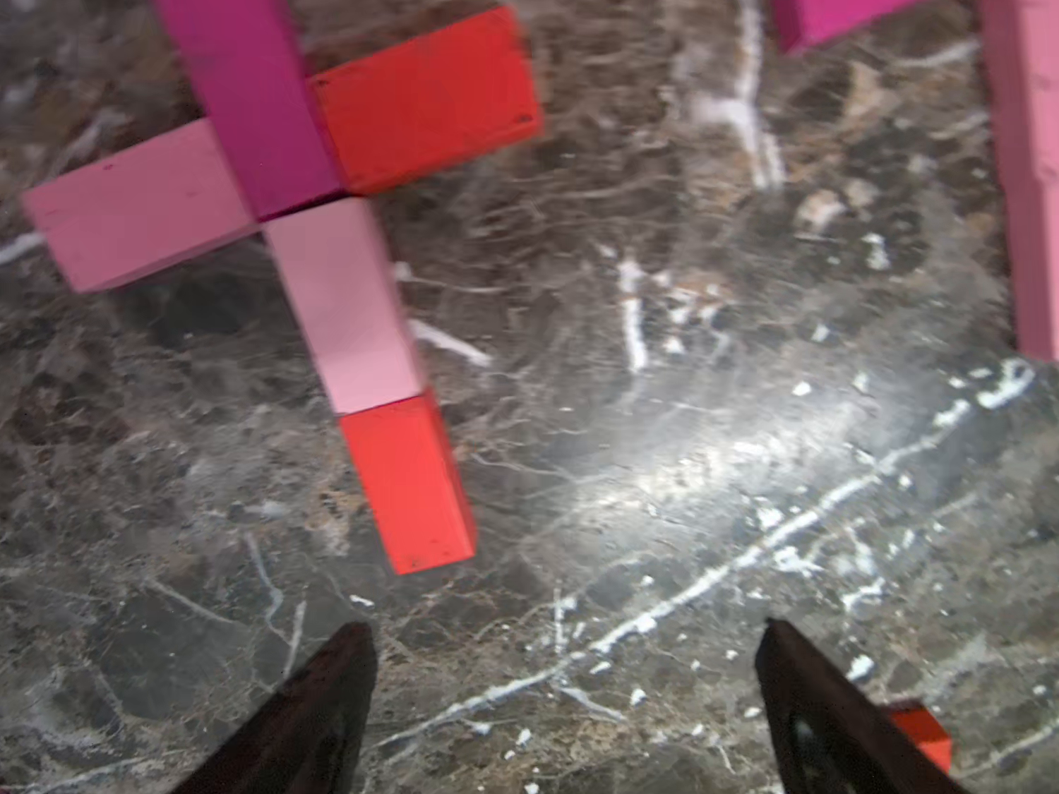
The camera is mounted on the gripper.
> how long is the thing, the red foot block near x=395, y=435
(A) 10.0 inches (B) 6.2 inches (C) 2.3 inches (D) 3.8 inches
C
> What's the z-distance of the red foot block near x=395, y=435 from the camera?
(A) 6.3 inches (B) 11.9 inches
A
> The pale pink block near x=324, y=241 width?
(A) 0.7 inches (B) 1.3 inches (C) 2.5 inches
B
